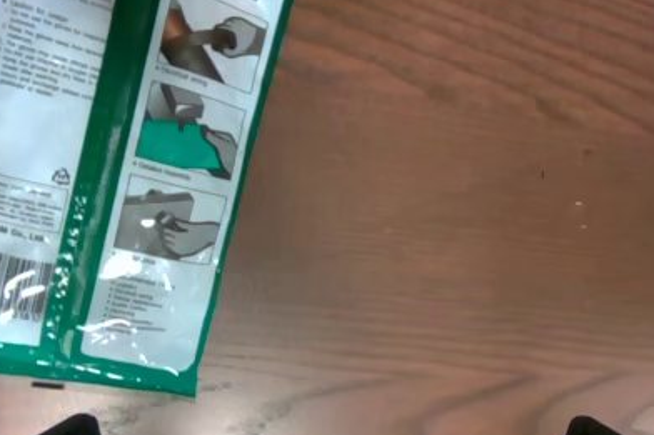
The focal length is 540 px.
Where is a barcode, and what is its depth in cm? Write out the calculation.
Location: (9, 279)
Opposite edges: (1, 316), (13, 257)
Size in the image = sqrt((13 - 1)^2 + (316 - 257)^2) = 60 px
Actual size: about 3.1 cm
Distance = focal length * actual size / size in the image = 540 * 3.1 / 60 = 27.9 cm
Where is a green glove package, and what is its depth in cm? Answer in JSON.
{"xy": [130, 45], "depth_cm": 26.2}
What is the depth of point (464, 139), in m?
0.342
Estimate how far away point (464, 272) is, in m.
0.361
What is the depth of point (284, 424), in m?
0.344
